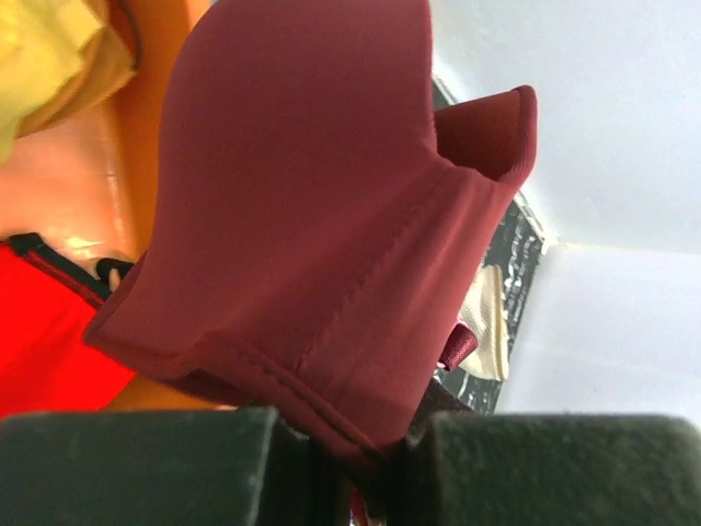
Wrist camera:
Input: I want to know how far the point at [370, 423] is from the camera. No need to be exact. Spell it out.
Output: seven centimetres
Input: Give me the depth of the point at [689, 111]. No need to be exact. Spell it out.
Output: fifty-nine centimetres
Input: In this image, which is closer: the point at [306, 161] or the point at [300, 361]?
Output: the point at [300, 361]
